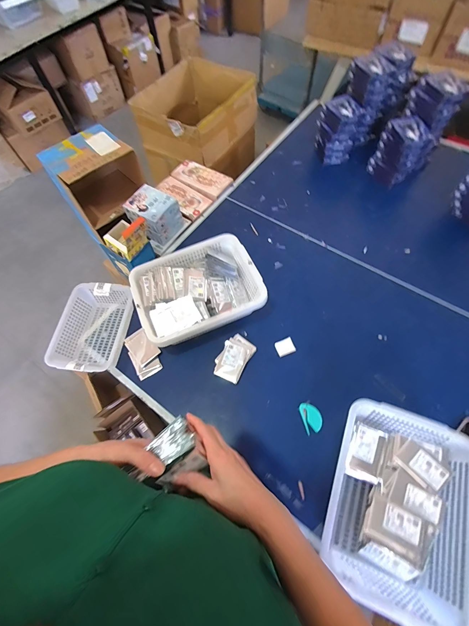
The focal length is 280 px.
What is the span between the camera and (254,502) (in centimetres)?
34.2

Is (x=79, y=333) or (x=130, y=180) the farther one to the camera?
(x=130, y=180)

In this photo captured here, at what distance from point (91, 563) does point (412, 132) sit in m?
1.320

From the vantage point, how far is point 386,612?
500 millimetres

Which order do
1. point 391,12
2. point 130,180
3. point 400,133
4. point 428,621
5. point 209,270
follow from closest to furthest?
point 428,621, point 209,270, point 400,133, point 130,180, point 391,12

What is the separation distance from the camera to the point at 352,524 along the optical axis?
2.108ft

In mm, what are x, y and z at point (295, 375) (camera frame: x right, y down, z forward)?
(172, 177, 809)

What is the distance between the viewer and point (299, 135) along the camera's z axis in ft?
4.108

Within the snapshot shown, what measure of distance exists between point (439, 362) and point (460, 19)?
1.815m

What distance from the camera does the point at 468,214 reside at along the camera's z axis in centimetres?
99.1

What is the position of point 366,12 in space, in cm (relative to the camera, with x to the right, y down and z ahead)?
(73.7, -168.2, 159.8)

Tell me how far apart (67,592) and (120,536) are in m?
0.053

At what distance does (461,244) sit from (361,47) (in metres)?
1.537

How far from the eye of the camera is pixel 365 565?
602 mm

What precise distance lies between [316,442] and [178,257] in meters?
0.652

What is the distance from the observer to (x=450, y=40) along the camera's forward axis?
1509 millimetres

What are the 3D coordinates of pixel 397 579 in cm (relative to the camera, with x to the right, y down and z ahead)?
(33.3, 54.5, 58.6)

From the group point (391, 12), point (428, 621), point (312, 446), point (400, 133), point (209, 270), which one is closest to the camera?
point (428, 621)

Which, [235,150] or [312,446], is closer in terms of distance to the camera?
[312,446]

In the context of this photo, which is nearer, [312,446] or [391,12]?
[312,446]

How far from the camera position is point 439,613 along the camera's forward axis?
528mm

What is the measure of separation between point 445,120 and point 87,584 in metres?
1.484

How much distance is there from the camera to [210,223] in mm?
1086
